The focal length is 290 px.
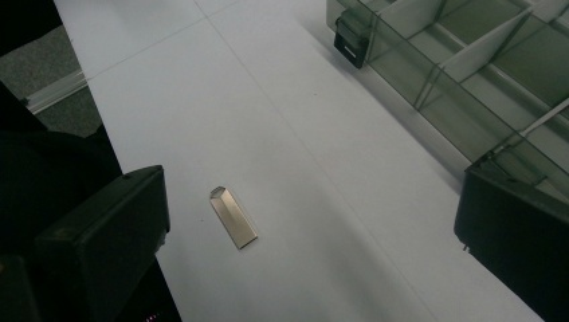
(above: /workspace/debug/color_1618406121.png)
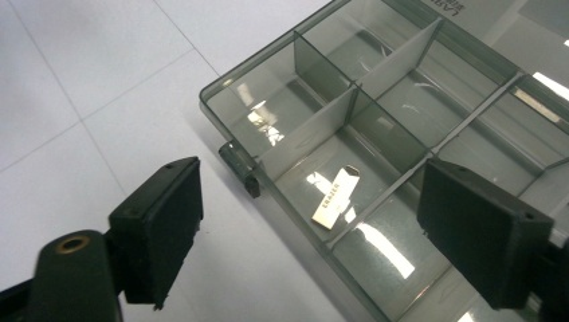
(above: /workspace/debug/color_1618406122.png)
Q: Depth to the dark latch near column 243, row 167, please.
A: about 13.9 cm
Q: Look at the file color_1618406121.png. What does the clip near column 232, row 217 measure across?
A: about 1.4 cm
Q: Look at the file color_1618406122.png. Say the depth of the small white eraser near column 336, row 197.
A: about 16.2 cm
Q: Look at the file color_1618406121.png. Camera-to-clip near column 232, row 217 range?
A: about 17.0 cm
